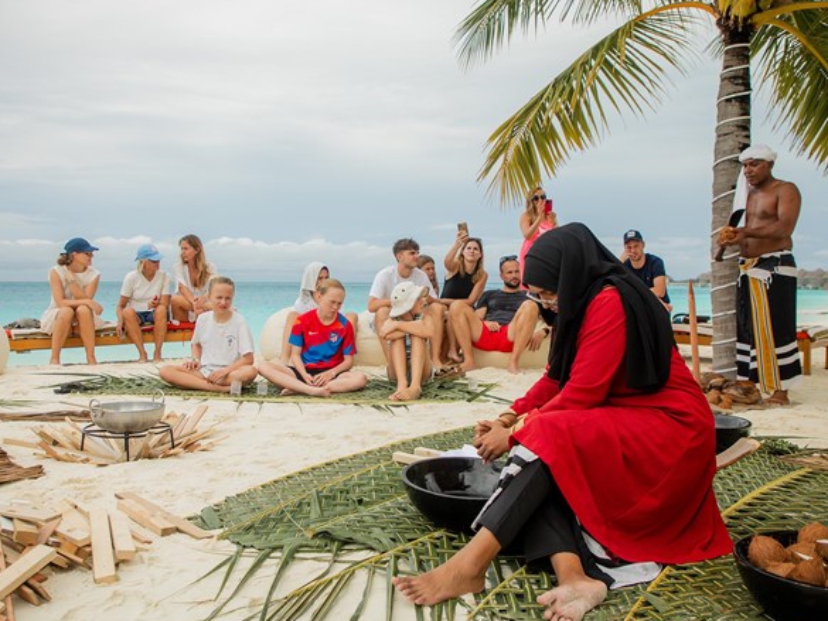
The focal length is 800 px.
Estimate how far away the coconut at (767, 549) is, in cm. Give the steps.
Endpoints: (747, 551), (785, 551)
Real size ≈ 13.0 cm
Apparent size = 785 - 747 = 38 px
Distance = focal length * real size / apparent size = 800 * 13.0 / 38 = 273.7 cm
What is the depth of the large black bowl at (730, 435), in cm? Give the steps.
Endpoints: (720, 411), (720, 454)
Real size ≈ 22.2 cm
Apparent size = 454 - 411 = 43 px
Distance = focal length * real size / apparent size = 800 * 22.2 / 43 = 413.0 cm
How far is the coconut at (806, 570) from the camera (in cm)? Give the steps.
Endpoints: (790, 573), (826, 573)
Real size ≈ 11.5 cm
Apparent size = 826 - 790 = 36 px
Distance = focal length * real size / apparent size = 800 * 11.5 / 36 = 255.6 cm
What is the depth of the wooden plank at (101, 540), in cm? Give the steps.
Endpoints: (100, 506), (104, 583)
Real size ≈ 31.5 cm
Apparent size = sqrt((104 - 100)^2 + (583 - 506)^2) = 77 px
Distance = focal length * real size / apparent size = 800 * 31.5 / 77 = 327.3 cm
